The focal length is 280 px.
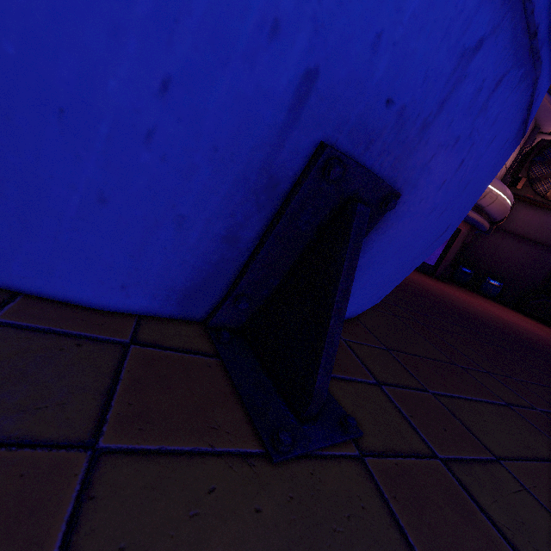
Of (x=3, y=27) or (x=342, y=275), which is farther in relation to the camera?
(x=342, y=275)

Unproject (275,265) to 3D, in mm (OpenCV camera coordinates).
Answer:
(-2, -42, 1175)

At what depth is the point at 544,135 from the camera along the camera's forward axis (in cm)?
1234

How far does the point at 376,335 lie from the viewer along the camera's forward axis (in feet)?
7.73

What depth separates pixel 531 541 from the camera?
98 centimetres

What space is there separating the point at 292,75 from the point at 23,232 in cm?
98

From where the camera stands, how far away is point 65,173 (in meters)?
0.81

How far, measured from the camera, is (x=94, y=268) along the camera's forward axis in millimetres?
1014

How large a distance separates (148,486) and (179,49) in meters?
1.07

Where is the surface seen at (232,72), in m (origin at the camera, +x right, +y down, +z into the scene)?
(-0.12, -0.54, 0.74)

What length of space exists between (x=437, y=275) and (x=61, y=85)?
15892 millimetres

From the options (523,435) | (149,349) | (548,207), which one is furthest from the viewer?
(548,207)

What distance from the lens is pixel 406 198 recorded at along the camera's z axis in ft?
4.23

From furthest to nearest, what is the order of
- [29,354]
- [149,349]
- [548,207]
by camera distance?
[548,207]
[149,349]
[29,354]

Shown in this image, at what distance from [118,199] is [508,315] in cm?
1353

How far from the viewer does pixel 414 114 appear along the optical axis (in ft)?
3.34

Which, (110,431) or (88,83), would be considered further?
(110,431)

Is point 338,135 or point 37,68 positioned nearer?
point 37,68

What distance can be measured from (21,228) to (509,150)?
8.53 feet

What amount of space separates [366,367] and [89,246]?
62.5 inches

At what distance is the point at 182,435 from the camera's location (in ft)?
2.71

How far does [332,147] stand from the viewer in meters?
0.93

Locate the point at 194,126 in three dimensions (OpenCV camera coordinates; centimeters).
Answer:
(-23, -43, 79)
